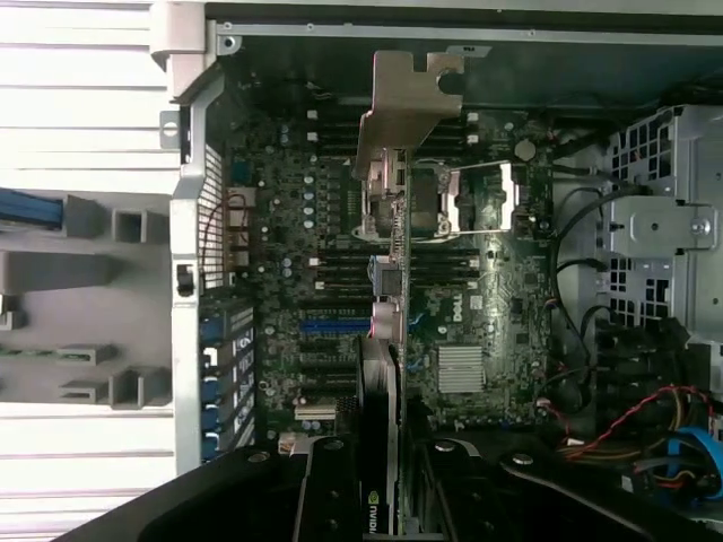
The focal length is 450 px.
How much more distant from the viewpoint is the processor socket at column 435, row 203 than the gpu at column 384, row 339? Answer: It's 261 mm farther away.
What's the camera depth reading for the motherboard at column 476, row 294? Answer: Estimated at 427 mm.
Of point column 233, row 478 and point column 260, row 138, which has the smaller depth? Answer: Pretty sure it's point column 233, row 478.
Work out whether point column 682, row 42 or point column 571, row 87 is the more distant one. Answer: Point column 571, row 87 lies farther out.
